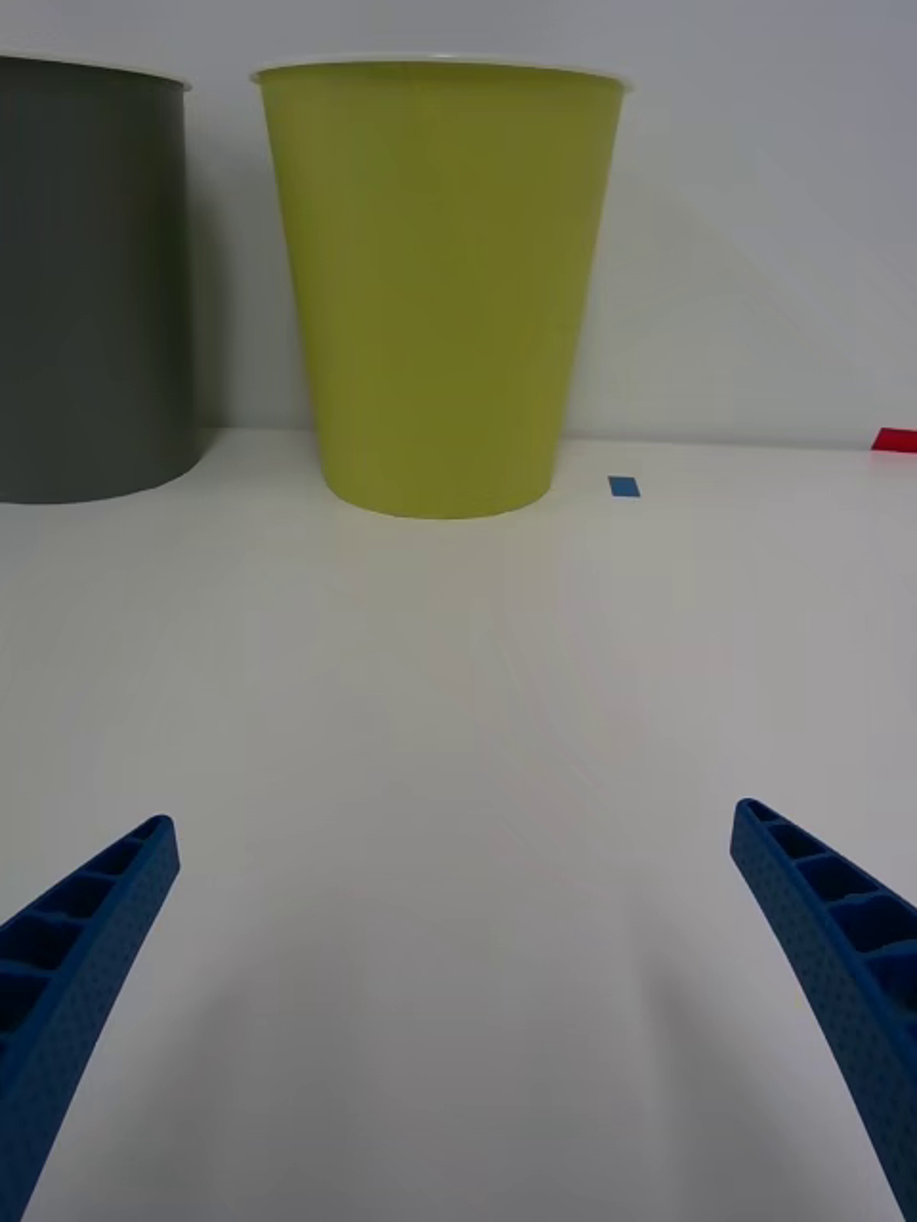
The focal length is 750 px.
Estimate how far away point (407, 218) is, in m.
0.364
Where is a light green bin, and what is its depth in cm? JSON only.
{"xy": [446, 289], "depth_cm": 38.4}
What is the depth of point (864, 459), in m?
0.588
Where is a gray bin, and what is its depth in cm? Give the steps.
Position in the image: (86, 289)
Endpoints: (104, 69), (104, 497)
Span in the image = 497 - 69 = 428 px
Real span ~ 22.9 cm
Distance from the camera = focal length * real span / span in the image = 750 * 22.9 / 428 = 40.1 cm
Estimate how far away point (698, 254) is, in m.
0.534
